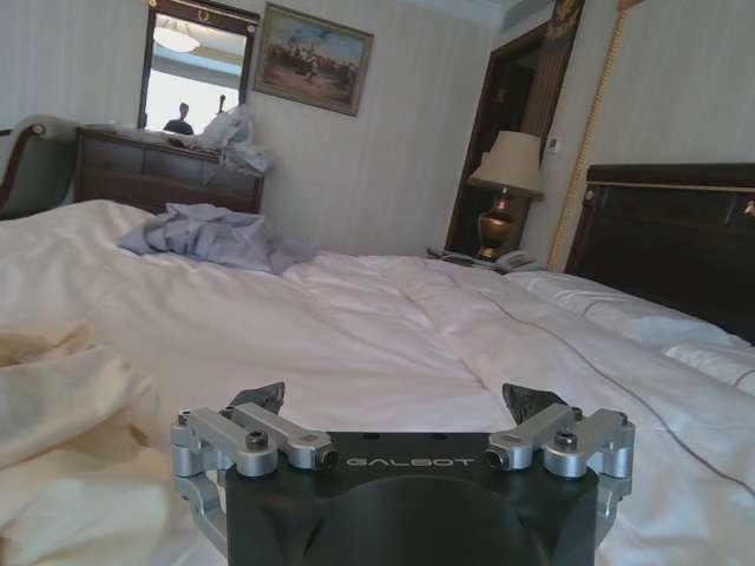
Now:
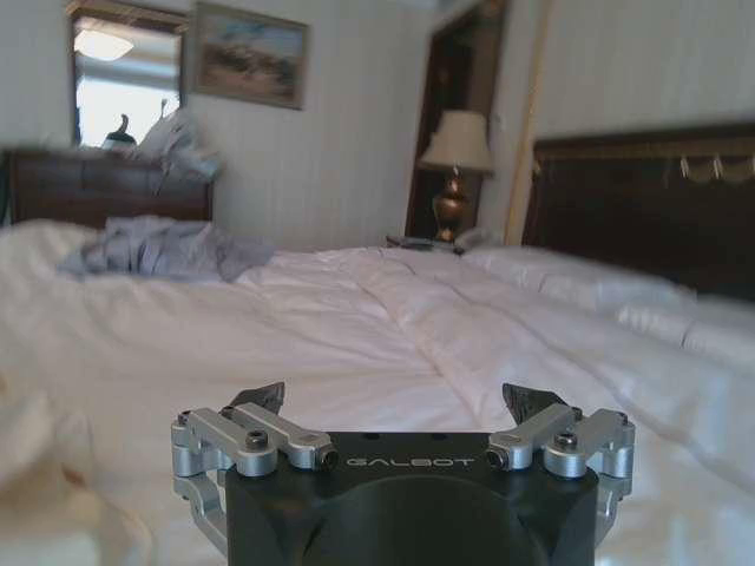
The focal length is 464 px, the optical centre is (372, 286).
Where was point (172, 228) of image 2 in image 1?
[227, 217]
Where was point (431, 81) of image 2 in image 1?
[487, 100]
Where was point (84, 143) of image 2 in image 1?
[148, 127]
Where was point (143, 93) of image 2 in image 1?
[207, 87]
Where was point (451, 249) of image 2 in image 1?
[492, 268]
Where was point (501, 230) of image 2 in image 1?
[545, 255]
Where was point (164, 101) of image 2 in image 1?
[223, 96]
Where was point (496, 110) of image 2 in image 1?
[552, 133]
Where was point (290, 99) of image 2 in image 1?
[347, 105]
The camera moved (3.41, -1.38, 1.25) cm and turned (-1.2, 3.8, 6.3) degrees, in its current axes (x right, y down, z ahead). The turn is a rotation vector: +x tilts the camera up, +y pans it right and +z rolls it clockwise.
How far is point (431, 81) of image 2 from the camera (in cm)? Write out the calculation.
In image 1: (487, 100)
Lens distortion: small
With the camera's turn undone = (487, 100) rotated by (1.2, -3.8, -6.3) degrees = (434, 81)
Disparity in x = 434 - 431 = 3 px, too small to triangulate
Depth ≈ 362.5 cm
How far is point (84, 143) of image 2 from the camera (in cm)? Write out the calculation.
In image 1: (148, 127)
Lens distortion: small
With the camera's turn undone = (148, 127) rotated by (1.2, -3.8, -6.3) degrees = (89, 138)
Disparity in x = 89 - 84 = 5 px, too small to triangulate
Depth ≈ 311.3 cm
